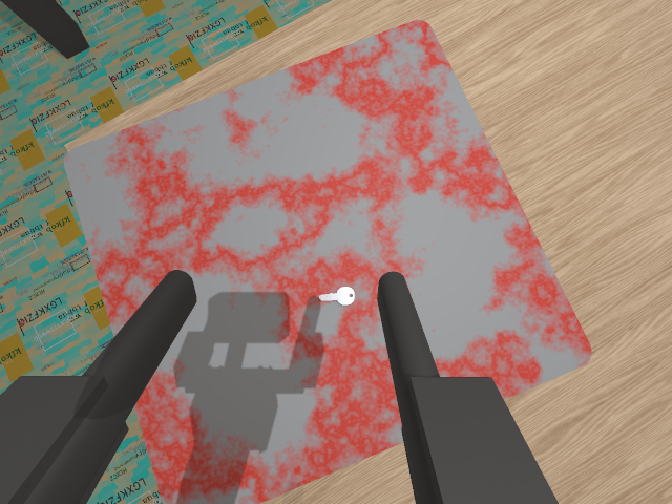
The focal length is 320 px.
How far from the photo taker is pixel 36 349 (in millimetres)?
1122

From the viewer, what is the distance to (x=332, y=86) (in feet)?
1.280

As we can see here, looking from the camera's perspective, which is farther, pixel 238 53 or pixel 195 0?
pixel 195 0

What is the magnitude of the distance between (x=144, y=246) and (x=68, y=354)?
109.2 cm

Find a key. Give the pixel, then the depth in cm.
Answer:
[340, 296], 35.1 cm

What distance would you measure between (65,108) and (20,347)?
35.16 inches

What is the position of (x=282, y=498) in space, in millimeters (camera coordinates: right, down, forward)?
(-54, 250, 329)

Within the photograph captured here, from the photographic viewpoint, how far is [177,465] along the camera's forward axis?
33.3 cm

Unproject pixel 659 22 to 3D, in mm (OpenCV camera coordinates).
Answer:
(397, -281, 397)

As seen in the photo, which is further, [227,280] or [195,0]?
[195,0]

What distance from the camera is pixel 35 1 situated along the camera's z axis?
1.070 meters

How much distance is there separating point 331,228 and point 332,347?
130 mm

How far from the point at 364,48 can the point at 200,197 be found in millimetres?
269

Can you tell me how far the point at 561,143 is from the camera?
377 mm

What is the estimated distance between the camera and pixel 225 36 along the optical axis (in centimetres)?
128.0

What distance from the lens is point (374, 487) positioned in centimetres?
32.9

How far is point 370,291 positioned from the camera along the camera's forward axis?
1.165 ft

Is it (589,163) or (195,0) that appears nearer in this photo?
(589,163)
